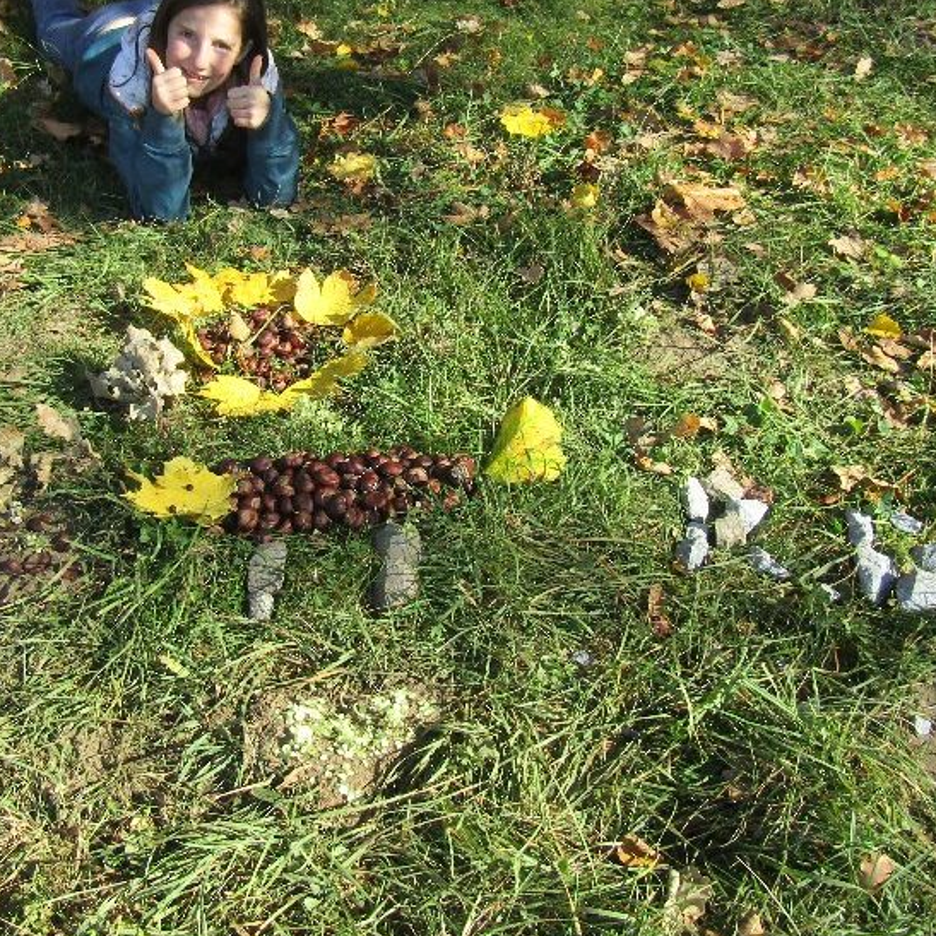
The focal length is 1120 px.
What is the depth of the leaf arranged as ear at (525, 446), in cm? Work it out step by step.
Endpoints: (525, 397), (525, 484)
True span ≈ 24.9 cm
Span in pixels = 484 - 397 = 87 px
Distance from the camera = focal length * true span / span in pixels = 1120 * 24.9 / 87 = 320.6 cm
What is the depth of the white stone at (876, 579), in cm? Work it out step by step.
Endpoints: (871, 547), (879, 605)
True span ≈ 15.5 cm
Span in pixels = sqrt((879 - 871)^2 + (605 - 547)^2) = 59 px
Distance from the camera = focal length * true span / span in pixels = 1120 * 15.5 / 59 = 294.2 cm
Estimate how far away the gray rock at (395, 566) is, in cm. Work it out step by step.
Endpoints: (396, 521), (391, 610)
True span ≈ 23.4 cm
Span in pixels = sqrt((396 - 391)^2 + (610 - 521)^2) = 89 px
Distance from the camera = focal length * true span / span in pixels = 1120 * 23.4 / 89 = 294.5 cm
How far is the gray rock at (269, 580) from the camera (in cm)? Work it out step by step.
Endpoints: (270, 538), (258, 622)
True span ≈ 22.2 cm
Span in pixels = sqrt((270 - 258)^2 + (622 - 538)^2) = 85 px
Distance from the camera = focal length * true span / span in pixels = 1120 * 22.2 / 85 = 292.5 cm
